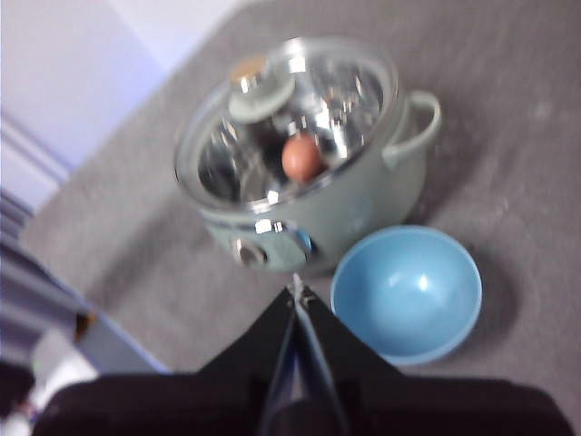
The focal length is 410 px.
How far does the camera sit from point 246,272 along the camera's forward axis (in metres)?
0.486

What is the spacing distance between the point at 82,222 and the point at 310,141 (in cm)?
46.6

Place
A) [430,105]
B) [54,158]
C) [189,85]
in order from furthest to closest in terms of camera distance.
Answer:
[54,158] > [189,85] > [430,105]

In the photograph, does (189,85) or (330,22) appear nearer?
(330,22)

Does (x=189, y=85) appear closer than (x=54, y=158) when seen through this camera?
Yes

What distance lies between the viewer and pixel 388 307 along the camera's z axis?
1.233 ft

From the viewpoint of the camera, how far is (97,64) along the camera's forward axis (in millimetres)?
1327

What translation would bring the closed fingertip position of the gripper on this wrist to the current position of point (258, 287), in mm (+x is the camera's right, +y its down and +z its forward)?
(-45, 55, 333)

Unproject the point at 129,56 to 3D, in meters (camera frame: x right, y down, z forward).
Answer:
(-0.564, -0.536, 1.378)

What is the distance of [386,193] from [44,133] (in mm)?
1333

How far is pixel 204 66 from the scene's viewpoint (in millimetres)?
884

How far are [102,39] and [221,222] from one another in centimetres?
123.3

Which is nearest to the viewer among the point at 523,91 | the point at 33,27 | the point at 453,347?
the point at 453,347

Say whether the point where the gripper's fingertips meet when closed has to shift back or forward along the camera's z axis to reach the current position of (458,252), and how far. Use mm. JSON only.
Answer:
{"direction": "forward", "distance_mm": 200}

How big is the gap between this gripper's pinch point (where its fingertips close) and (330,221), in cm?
22.3

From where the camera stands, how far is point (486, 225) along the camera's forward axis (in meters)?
0.400

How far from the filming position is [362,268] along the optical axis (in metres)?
0.380

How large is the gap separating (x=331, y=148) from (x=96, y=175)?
507mm

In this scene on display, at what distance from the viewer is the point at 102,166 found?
0.789 m

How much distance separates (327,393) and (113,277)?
566mm

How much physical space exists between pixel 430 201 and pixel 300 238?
169 mm

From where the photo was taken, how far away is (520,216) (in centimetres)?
39.2

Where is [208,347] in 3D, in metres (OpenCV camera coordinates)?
(-0.097, 0.142, 0.445)

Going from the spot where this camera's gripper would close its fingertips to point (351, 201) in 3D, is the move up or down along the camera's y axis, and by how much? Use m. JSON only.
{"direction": "up", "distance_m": 0.039}

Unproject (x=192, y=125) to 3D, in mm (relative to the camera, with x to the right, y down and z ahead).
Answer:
(-119, -102, 461)

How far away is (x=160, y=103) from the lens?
86.0 cm
